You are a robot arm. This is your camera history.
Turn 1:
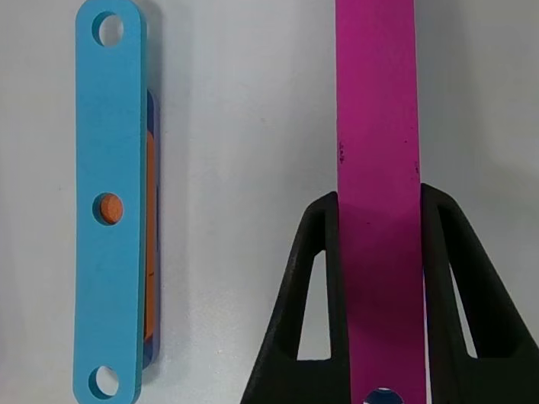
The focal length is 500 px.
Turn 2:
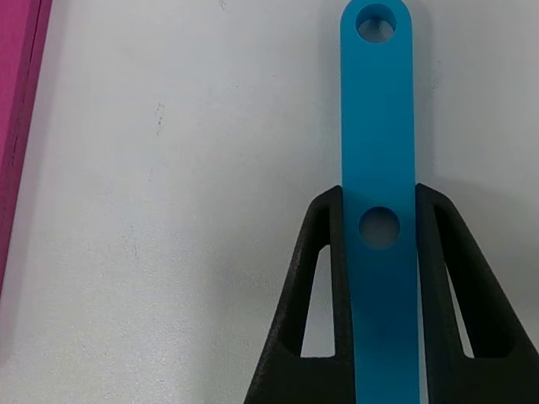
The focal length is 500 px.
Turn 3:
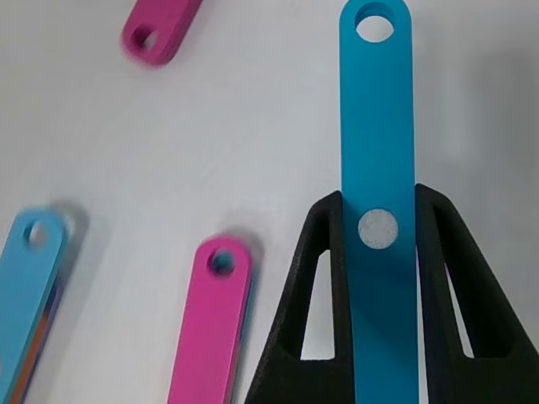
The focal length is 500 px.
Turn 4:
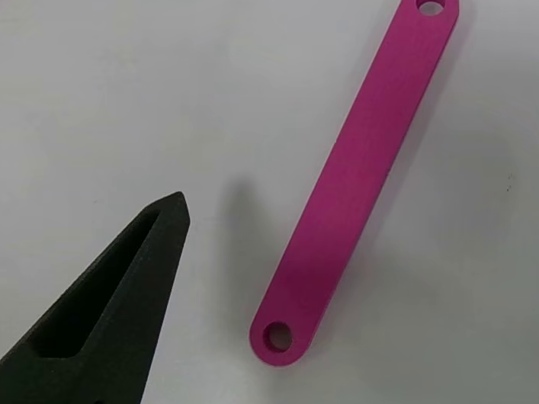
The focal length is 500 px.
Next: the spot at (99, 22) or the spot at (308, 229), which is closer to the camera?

the spot at (308, 229)

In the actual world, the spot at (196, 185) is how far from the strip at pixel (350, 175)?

0.05 m

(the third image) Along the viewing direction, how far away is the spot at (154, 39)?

0.19 m

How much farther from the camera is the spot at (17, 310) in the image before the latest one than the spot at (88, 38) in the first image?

0.04 m

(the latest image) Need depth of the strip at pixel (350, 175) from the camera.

0.15 m

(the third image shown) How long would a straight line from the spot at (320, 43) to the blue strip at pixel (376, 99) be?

0.06 m

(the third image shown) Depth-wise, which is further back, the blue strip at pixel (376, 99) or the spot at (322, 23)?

the spot at (322, 23)

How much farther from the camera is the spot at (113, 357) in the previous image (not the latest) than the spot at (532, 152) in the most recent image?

0.04 m

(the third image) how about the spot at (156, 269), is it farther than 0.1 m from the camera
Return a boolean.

true

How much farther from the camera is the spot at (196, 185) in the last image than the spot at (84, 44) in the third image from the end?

0.03 m

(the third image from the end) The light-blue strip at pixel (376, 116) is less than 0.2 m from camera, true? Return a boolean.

true

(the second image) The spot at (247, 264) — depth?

0.13 m

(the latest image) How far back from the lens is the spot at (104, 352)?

0.08 m

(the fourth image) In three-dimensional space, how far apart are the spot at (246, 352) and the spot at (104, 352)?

0.07 m

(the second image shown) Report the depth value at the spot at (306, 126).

0.13 m

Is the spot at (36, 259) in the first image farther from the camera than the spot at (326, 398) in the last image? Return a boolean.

true

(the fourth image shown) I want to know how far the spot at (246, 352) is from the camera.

0.15 m

